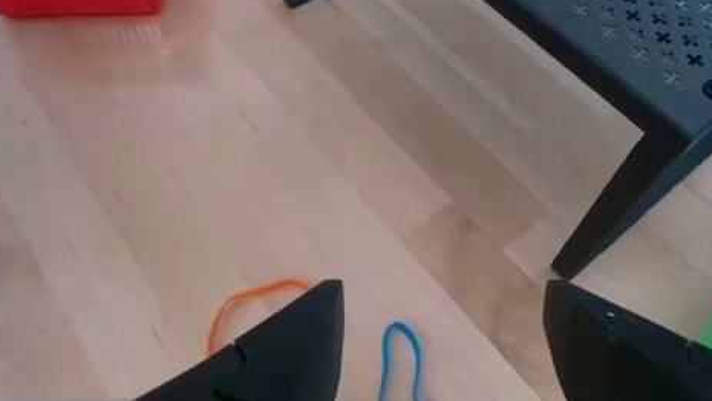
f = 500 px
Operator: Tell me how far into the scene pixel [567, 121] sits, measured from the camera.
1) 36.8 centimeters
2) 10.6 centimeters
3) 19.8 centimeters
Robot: 1)
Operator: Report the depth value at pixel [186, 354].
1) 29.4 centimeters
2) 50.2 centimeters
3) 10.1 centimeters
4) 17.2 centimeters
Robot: 1)
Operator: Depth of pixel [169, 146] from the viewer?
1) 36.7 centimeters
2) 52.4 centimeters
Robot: 1)
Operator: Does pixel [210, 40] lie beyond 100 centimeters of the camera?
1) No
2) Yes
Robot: 1)
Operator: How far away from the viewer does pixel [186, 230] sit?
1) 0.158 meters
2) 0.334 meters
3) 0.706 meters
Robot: 2)
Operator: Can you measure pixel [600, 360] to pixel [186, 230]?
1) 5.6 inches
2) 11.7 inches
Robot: 2)
